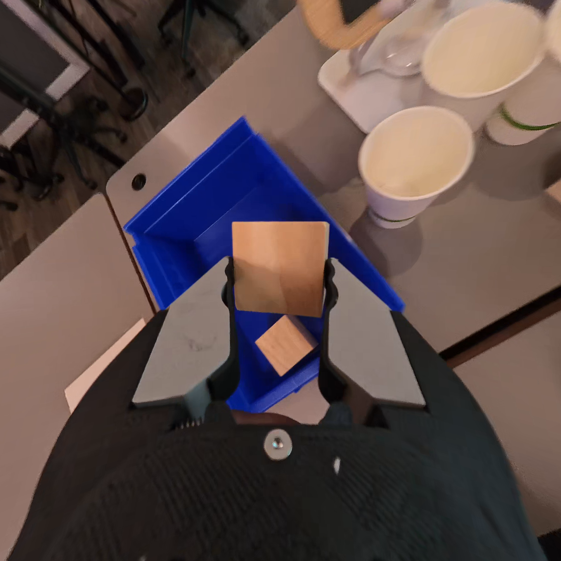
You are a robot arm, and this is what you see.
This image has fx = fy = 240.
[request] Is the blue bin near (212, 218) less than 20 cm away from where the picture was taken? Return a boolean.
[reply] False
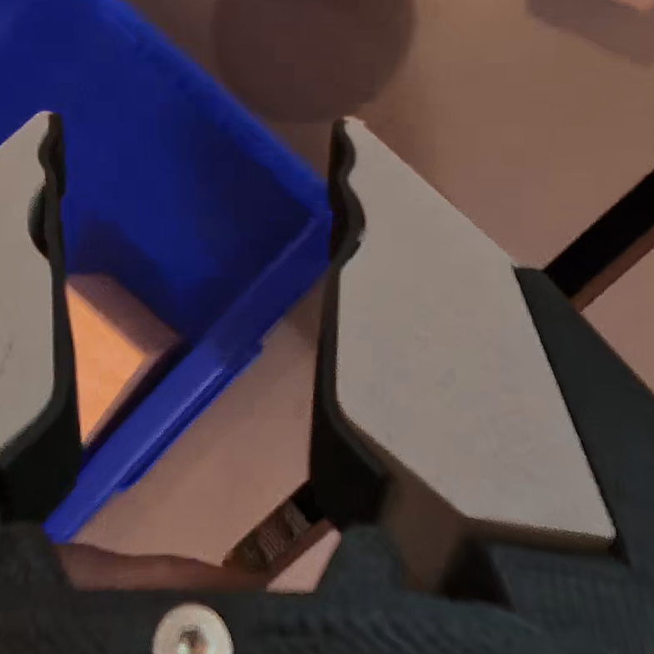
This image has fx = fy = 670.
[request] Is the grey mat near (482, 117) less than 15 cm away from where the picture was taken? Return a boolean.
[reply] False
